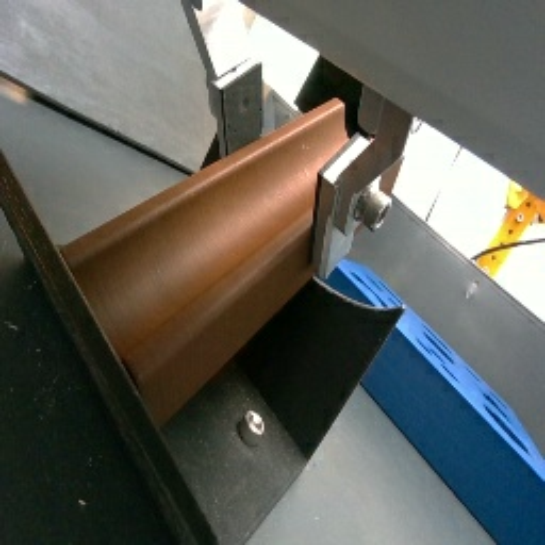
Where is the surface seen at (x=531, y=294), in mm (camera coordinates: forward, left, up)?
(947, -763, -49)

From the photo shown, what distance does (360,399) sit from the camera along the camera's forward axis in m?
0.27

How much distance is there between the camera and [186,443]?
0.12 metres

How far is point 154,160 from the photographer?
14.37 inches

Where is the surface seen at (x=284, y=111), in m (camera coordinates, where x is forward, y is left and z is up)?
(0.668, -0.036, 0.243)

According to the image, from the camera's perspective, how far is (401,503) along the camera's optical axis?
0.20m

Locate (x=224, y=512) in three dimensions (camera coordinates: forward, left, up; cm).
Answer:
(10.7, 1.4, -5.8)

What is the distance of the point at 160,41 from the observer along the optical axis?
39.5cm

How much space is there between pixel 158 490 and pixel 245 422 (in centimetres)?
7.3

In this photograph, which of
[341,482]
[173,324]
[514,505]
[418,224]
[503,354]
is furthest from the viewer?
[418,224]

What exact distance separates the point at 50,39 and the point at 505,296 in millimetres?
604

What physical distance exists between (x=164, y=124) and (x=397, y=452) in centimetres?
34.4

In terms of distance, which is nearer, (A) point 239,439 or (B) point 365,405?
(A) point 239,439

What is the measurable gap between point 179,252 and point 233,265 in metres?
0.02

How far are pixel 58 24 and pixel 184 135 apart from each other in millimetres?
155

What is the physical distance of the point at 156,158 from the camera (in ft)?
1.24

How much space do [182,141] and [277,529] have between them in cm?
36.0

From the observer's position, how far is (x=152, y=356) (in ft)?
0.30

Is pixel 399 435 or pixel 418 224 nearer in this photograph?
pixel 399 435

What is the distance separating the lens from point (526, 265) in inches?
37.33

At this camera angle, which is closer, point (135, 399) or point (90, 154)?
point (135, 399)

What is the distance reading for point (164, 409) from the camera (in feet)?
0.34

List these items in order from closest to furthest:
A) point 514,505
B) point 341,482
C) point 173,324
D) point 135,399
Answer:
point 135,399
point 173,324
point 341,482
point 514,505
